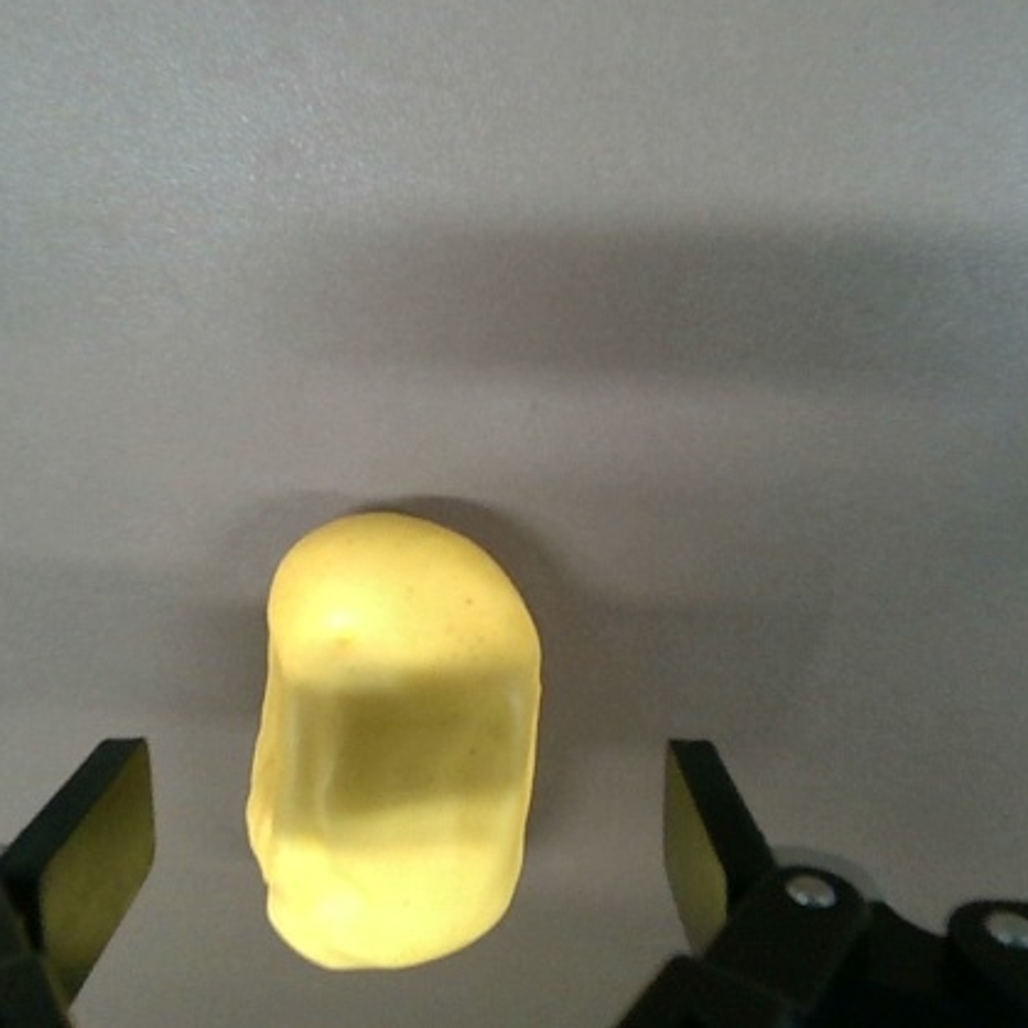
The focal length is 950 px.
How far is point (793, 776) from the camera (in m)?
0.20
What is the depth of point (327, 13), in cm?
16.4
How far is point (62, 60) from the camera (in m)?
0.17
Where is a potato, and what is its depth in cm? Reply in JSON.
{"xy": [396, 747], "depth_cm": 15.9}
